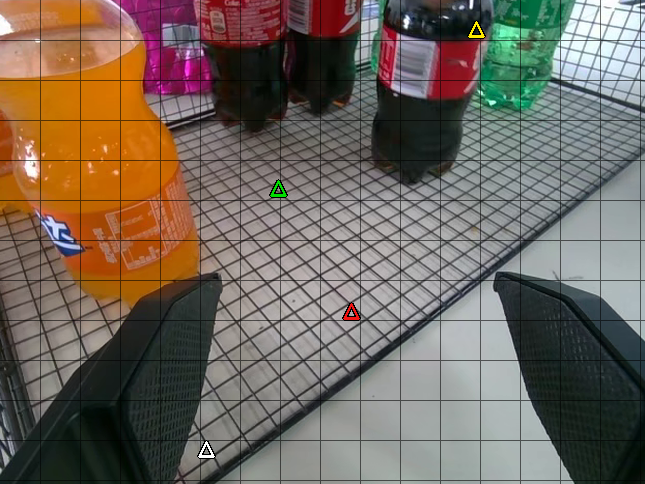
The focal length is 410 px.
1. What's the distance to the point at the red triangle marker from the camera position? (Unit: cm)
20.9
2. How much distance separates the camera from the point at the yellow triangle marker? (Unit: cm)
22.1
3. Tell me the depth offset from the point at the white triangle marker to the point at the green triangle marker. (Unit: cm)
12.7
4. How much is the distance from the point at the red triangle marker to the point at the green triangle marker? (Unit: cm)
11.4
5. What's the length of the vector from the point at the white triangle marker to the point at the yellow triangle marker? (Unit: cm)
24.4
